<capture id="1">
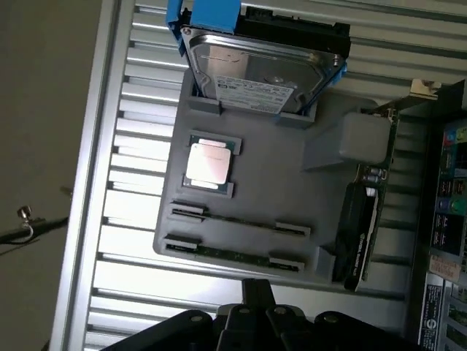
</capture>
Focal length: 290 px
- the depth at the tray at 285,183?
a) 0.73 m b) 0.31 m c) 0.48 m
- b
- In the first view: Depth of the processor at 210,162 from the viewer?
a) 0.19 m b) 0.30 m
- b
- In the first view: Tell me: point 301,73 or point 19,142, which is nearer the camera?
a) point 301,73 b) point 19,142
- a
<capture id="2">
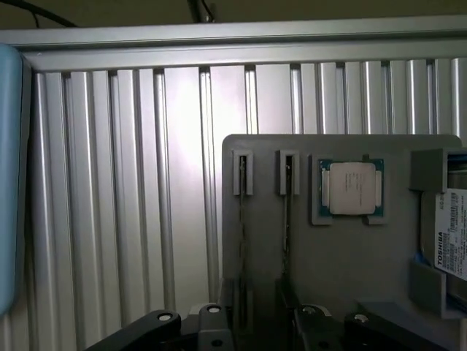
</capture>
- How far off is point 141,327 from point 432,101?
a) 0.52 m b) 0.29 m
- b
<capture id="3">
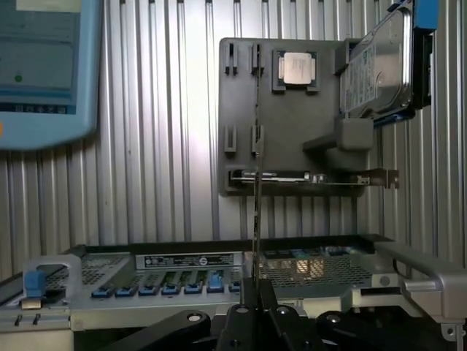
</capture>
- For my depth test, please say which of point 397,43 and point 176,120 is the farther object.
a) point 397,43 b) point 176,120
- b
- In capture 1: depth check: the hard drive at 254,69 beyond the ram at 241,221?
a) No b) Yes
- a
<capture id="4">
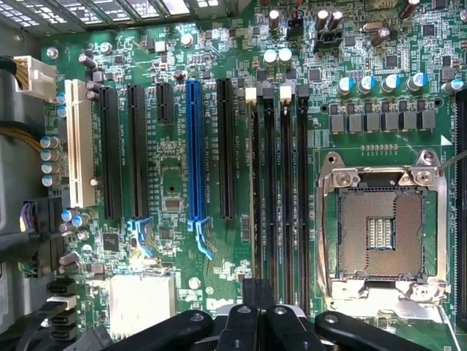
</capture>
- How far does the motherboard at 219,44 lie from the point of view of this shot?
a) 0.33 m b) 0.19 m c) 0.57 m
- b
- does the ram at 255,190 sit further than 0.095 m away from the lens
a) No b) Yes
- b
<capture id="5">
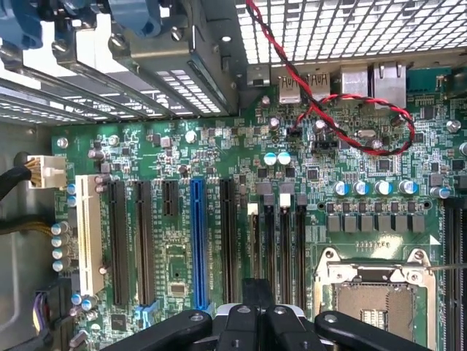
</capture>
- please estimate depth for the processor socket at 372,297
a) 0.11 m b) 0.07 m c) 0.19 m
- c
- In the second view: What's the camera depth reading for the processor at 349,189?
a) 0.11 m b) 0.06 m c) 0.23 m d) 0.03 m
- c
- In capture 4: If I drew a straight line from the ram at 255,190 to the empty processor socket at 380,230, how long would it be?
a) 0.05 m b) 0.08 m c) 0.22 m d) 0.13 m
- b
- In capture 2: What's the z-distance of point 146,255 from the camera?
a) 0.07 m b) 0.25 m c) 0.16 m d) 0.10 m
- b
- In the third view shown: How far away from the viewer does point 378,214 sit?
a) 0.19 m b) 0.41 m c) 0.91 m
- b
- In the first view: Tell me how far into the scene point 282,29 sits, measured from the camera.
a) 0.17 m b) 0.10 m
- a
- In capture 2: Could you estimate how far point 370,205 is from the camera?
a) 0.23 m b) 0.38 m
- a
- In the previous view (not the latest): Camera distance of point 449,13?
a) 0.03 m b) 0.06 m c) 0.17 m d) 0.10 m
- c
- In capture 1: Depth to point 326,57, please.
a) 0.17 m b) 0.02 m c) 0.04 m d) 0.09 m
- a
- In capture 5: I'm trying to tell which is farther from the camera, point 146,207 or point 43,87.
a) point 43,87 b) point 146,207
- b
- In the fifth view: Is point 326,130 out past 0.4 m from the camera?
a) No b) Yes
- a
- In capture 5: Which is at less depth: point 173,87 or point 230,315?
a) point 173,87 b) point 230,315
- b
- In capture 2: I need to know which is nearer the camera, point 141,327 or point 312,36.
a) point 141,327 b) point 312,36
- a
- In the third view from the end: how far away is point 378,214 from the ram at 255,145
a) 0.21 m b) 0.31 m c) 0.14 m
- a
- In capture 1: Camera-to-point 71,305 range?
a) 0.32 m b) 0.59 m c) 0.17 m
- a
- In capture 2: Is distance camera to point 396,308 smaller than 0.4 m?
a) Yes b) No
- a
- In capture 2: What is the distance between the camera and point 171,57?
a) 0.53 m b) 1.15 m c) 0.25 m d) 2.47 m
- c
